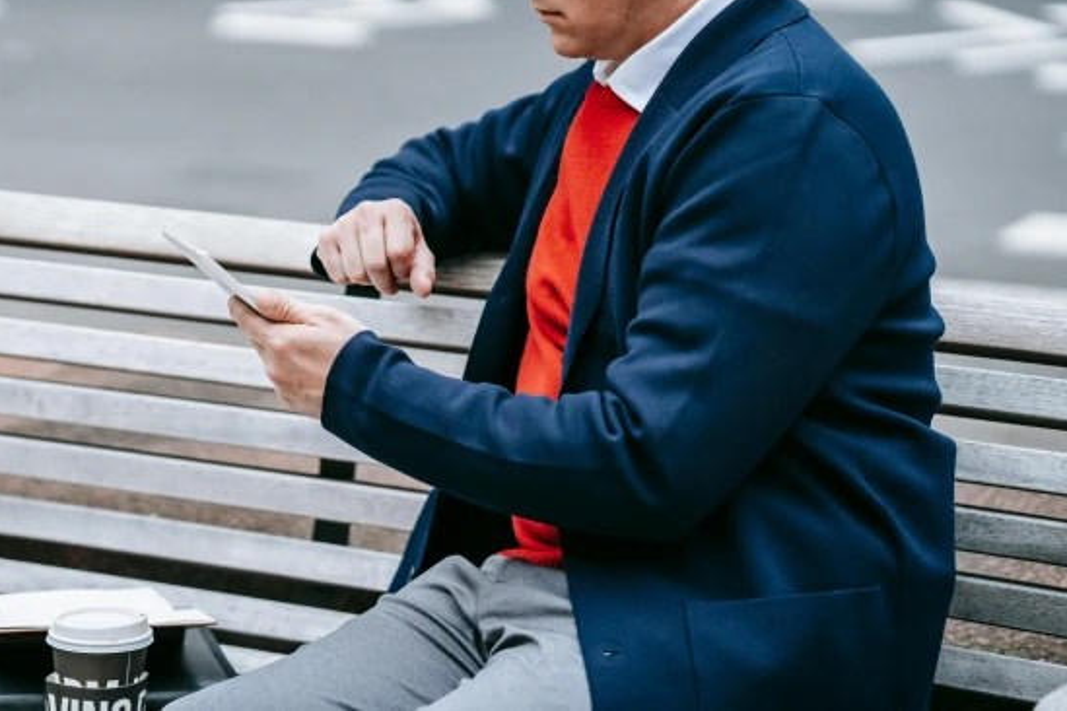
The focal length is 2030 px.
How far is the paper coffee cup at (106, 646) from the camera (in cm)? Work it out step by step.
Opposite edges: (45, 638), (154, 638)
True size ~ 14.1 cm
Size in pixels = 154 - 45 = 109 px
Depth = focal length * true size / size in pixels = 2030 * 14.1 / 109 = 262.6 cm
